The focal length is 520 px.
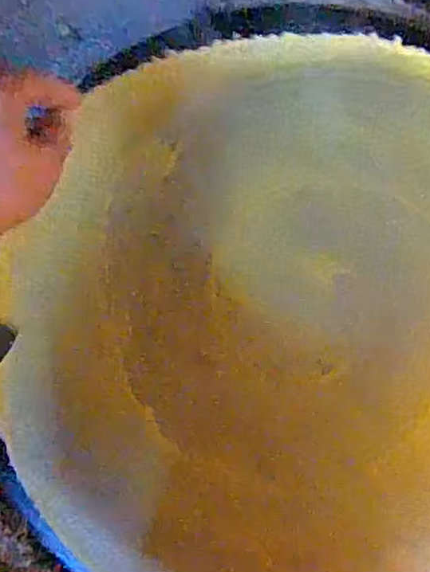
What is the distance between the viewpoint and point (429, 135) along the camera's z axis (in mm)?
485

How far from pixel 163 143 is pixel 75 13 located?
39.0 cm

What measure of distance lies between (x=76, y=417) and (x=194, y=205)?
0.679 ft

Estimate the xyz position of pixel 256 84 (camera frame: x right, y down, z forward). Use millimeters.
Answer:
(41, -168, 501)

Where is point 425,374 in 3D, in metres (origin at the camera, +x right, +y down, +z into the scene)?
(0.180, 0.078, 0.417)

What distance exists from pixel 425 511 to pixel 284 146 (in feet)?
1.114

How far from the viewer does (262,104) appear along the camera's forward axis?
1.632 ft

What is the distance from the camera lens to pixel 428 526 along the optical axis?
1.256 feet

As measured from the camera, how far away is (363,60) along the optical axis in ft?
1.662

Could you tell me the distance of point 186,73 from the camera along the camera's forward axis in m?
0.502

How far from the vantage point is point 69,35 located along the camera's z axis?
0.793 m

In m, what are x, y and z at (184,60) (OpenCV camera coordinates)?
(-0.021, -0.187, 0.508)

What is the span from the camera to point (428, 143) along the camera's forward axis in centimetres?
48.4

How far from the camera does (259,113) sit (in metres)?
0.496

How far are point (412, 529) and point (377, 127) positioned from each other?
13.96 inches

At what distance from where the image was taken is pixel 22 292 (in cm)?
44.7
